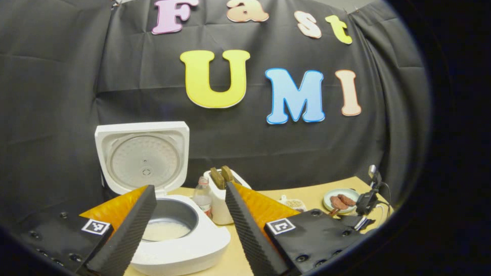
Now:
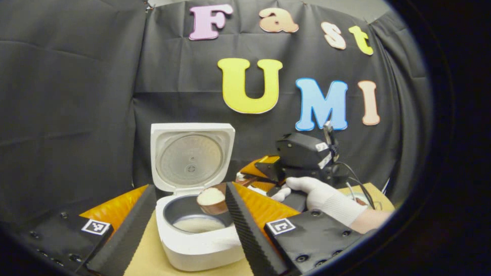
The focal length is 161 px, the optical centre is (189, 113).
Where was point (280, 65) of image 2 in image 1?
[247, 55]
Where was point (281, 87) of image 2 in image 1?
[249, 78]
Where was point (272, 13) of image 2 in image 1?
[240, 3]
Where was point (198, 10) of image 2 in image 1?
[163, 4]
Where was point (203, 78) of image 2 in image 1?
[165, 73]
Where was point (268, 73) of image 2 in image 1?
[234, 64]
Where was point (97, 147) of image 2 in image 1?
[62, 151]
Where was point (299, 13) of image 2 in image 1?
[270, 3]
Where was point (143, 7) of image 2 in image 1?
[109, 4]
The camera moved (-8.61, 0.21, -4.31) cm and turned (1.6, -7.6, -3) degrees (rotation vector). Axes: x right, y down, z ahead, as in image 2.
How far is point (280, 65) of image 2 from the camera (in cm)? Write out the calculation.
In image 1: (247, 55)
Lens distortion: too large to triangulate
Estimated depth ≈ 76.7 cm
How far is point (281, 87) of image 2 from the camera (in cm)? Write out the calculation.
In image 1: (249, 78)
Lens distortion: too large to triangulate
Estimated depth ≈ 78.0 cm
